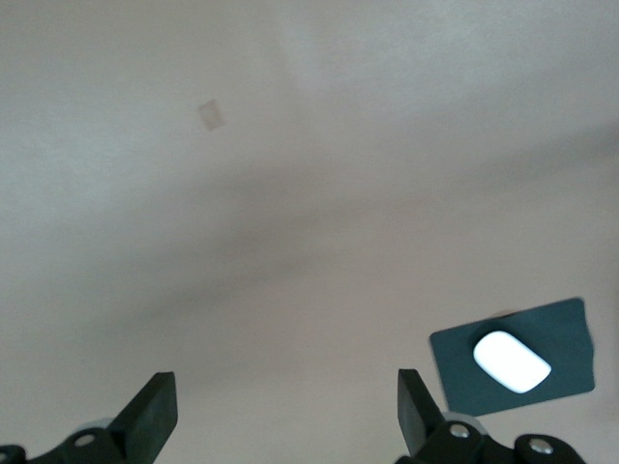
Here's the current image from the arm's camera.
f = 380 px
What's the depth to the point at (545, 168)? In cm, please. 42.9 cm or so.
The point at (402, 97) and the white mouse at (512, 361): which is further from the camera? It's the white mouse at (512, 361).
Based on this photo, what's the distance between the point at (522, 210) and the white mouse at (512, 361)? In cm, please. Straight line: 20.4 cm.
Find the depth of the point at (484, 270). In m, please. Roughly 0.473 m from the viewpoint.
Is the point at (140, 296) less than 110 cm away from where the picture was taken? yep
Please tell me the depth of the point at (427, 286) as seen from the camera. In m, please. Estimated at 0.484 m.
